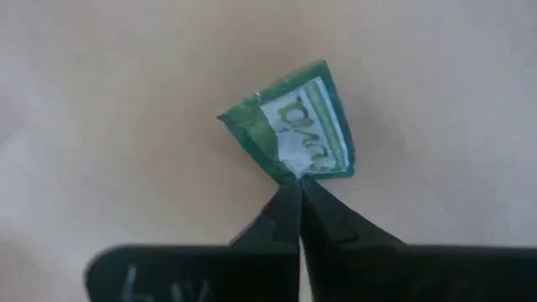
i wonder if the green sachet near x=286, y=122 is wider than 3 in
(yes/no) no
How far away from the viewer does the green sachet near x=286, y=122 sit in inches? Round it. 4
